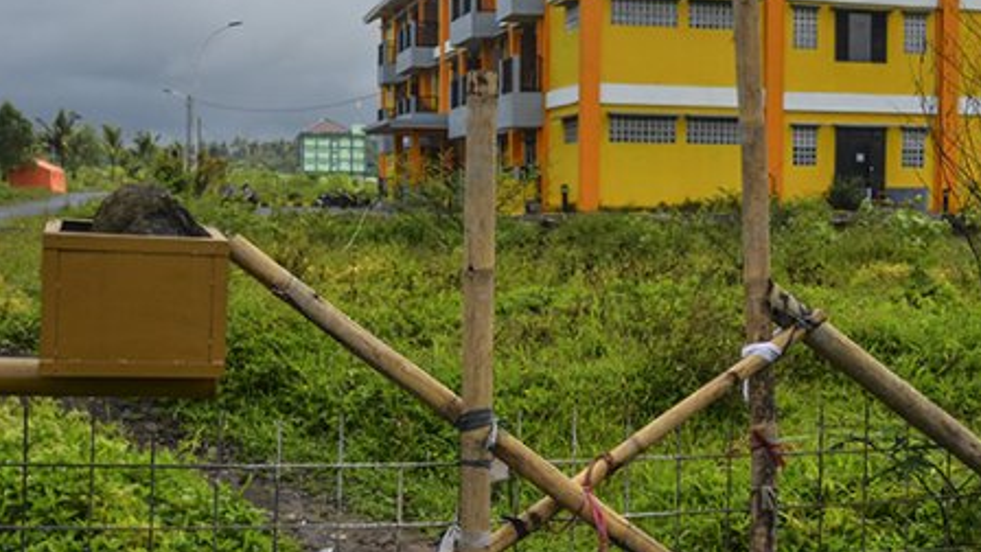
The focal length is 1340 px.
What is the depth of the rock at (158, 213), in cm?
367.6
